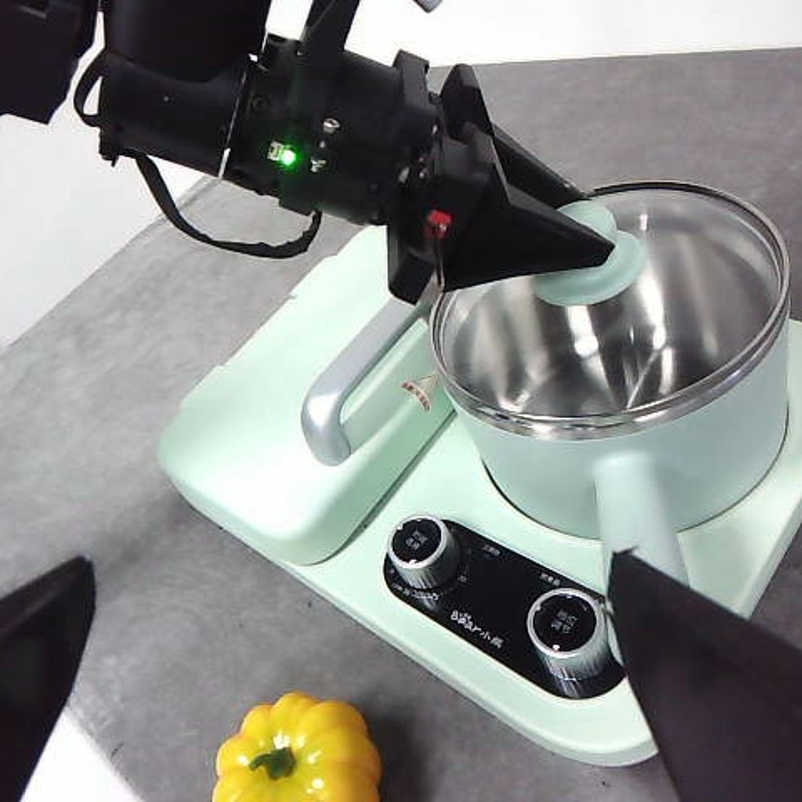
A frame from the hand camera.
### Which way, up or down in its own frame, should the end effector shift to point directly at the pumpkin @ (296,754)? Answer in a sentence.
For pointing at the pumpkin @ (296,754), the required vertical shift in the gripper's frame is down.

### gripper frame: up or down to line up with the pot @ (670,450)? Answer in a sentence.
In the end effector's frame, the vertical direction toward the pot @ (670,450) is down.

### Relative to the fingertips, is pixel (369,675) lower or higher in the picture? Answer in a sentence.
In the picture, pixel (369,675) appears lower than the fingertips.

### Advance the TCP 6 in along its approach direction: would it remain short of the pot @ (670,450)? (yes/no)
Yes

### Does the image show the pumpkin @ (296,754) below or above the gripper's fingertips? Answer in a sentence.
The pumpkin @ (296,754) appears below the gripper's fingertips in the image.

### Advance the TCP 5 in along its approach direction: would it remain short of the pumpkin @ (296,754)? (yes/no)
Yes

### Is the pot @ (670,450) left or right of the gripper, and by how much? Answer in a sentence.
In the left-right direction, the pot @ (670,450) is displaced from the claw by 13.2 cm right.

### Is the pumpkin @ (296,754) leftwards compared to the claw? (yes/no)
Yes

